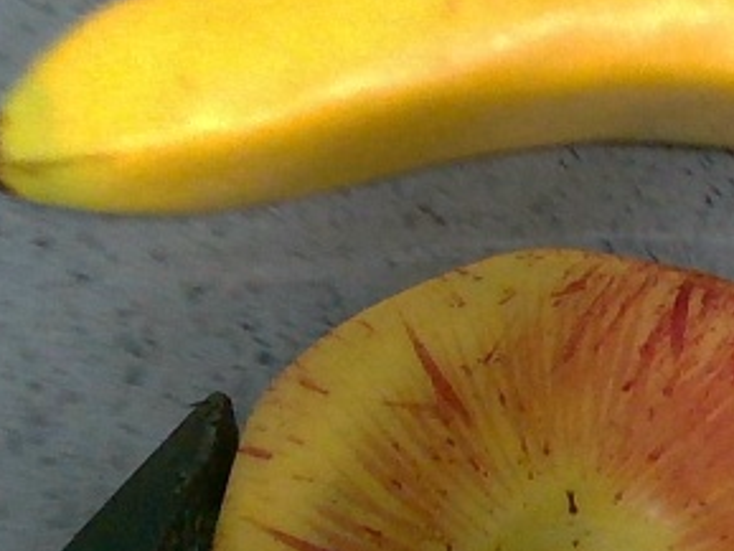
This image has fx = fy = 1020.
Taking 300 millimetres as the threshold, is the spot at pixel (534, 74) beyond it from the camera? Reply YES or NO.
NO
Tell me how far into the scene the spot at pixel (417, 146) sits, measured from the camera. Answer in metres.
approximately 0.161 metres
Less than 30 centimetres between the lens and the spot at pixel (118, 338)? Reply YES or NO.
YES
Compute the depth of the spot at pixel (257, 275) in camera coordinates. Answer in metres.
approximately 0.172 metres
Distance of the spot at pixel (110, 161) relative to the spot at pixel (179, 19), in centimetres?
approximately 2.4 centimetres
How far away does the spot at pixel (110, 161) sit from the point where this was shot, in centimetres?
approximately 15.4 centimetres
